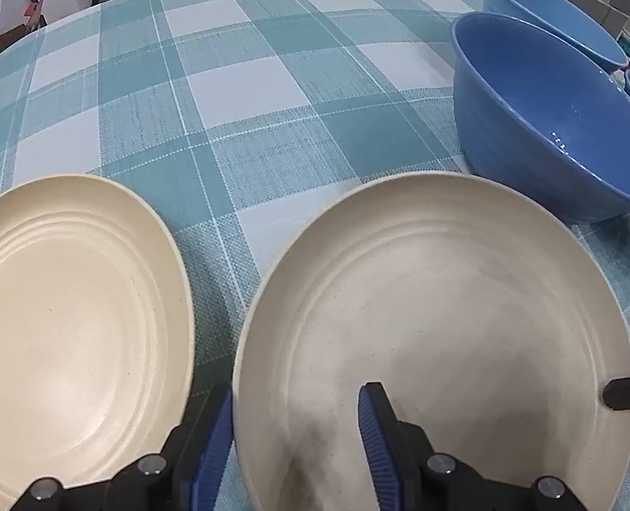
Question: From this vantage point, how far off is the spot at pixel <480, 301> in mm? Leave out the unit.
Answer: 170

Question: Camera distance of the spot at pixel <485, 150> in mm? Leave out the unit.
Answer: 189

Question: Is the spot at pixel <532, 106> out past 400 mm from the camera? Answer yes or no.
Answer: No

